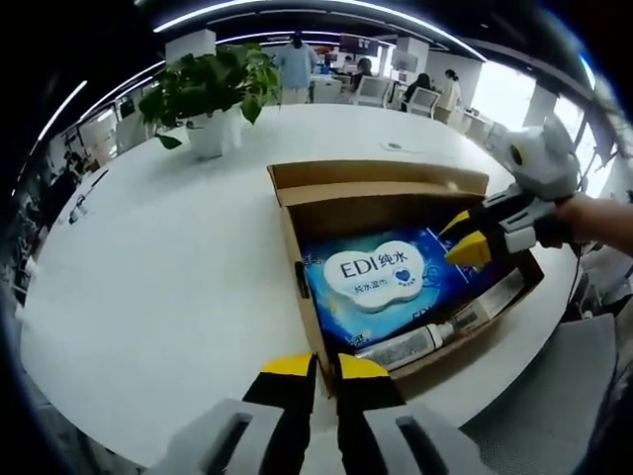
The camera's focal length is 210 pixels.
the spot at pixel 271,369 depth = 8.0 centimetres
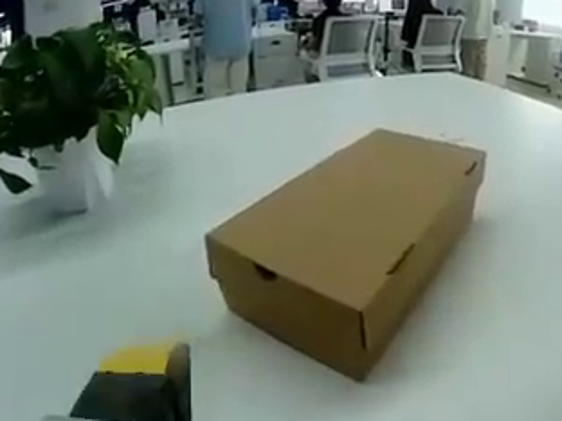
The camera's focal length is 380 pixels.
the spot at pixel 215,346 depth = 33.6 centimetres
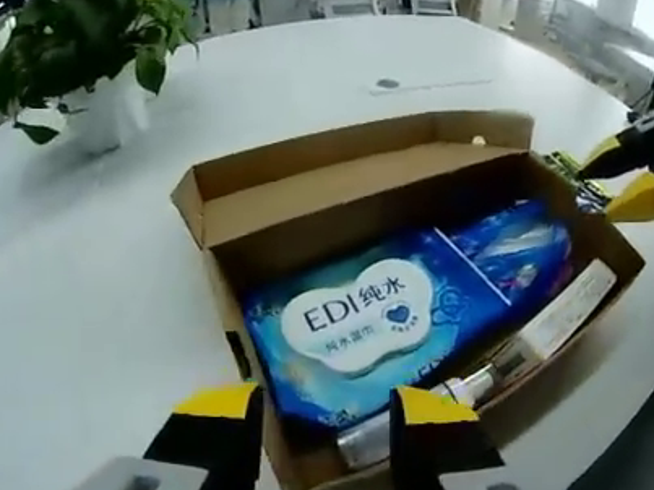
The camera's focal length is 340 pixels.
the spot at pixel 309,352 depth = 21.3 centimetres
